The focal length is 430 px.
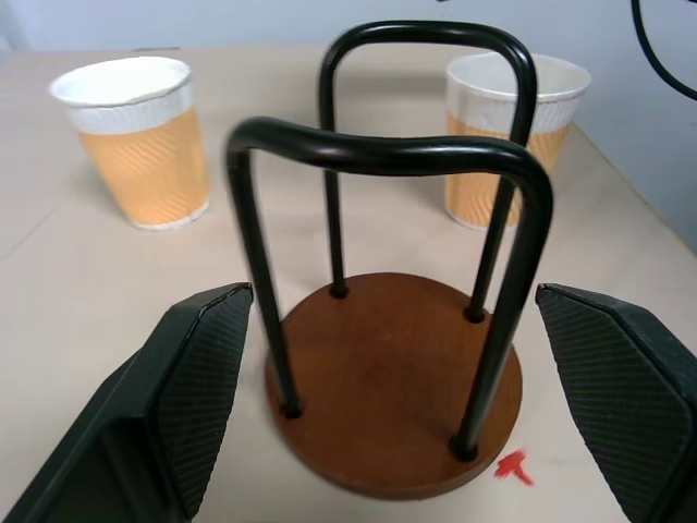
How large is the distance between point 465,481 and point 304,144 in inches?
5.20

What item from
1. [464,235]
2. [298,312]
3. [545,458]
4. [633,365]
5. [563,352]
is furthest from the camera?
[464,235]

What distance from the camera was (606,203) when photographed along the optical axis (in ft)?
0.928

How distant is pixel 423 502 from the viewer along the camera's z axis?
14.9 cm

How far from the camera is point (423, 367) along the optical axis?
17.8 centimetres

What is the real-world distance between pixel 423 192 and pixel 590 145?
0.521 ft

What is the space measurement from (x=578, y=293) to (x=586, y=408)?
2.3cm

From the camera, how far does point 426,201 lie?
0.287 m

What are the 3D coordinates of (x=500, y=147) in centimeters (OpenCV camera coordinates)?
(2.7, -2.1, 7.6)

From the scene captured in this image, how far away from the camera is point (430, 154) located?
0.075 meters

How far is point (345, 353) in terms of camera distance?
18.5 cm

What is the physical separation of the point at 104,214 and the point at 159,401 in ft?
0.905

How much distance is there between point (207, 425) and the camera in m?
0.075

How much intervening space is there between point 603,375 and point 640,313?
0.042 feet

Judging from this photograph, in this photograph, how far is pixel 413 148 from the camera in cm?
7.5

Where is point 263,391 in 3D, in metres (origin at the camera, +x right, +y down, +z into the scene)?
(-0.037, 0.054, 0.181)

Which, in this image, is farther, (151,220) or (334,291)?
(151,220)

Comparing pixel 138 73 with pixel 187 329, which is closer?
pixel 187 329

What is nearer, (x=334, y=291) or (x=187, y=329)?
(x=187, y=329)

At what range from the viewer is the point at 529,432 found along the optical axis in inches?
6.48

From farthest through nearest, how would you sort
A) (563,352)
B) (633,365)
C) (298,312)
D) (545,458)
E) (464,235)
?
(464,235), (298,312), (545,458), (563,352), (633,365)

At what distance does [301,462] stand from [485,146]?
0.437ft

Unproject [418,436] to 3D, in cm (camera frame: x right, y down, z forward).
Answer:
(2.5, 6.3, 15.7)
